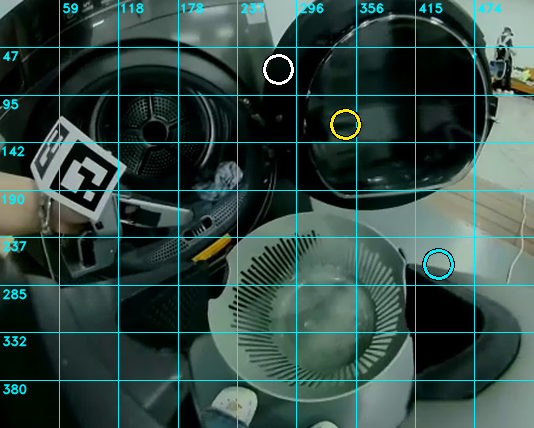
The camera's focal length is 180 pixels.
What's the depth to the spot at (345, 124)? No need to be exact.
9 inches

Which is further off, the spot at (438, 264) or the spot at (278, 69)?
the spot at (438, 264)

